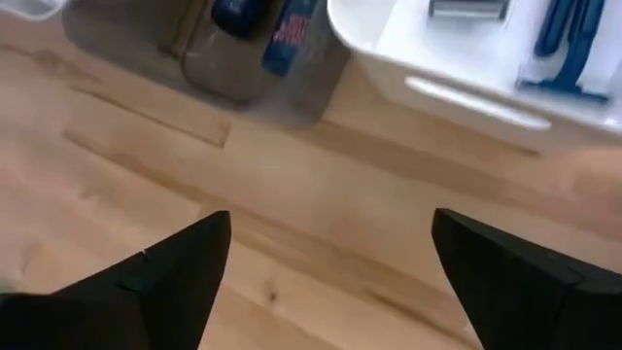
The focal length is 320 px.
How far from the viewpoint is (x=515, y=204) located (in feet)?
0.571

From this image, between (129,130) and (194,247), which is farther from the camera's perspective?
(129,130)

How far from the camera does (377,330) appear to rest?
7.43 inches

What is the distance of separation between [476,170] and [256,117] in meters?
0.144

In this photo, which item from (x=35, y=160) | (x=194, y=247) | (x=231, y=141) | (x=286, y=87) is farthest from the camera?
(x=35, y=160)

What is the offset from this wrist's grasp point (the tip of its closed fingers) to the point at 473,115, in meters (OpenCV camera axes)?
(0.067, -0.046, 0.039)

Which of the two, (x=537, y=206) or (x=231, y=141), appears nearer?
(x=537, y=206)

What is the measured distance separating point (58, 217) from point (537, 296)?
328mm

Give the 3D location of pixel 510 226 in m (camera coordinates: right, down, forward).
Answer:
(0.111, 0.029, 0.174)

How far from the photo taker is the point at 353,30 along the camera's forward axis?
12.5 centimetres

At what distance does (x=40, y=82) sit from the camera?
0.285 metres

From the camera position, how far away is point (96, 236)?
253 mm

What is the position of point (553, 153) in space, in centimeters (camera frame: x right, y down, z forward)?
(13.2, -1.1, 17.0)

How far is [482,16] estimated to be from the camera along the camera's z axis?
168 mm

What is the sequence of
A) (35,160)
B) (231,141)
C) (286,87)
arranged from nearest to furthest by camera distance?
(286,87) < (231,141) < (35,160)

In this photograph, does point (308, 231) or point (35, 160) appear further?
point (35, 160)

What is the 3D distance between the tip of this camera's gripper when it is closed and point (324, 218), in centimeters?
9.5

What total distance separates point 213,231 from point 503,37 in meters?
0.188

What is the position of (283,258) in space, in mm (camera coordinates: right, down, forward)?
(-17, 56, 209)

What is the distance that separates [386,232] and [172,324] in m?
0.144

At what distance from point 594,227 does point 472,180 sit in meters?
0.062

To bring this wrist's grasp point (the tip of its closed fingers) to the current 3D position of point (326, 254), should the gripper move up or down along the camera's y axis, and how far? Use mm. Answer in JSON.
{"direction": "down", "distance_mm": 33}

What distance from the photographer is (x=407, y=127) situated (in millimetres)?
193

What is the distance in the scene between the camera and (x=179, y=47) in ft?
0.778

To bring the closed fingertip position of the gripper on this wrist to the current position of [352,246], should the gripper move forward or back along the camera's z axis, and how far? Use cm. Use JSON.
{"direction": "forward", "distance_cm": 8.8}

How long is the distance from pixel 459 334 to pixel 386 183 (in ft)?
0.309

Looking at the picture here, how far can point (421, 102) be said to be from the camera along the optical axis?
16.4 cm
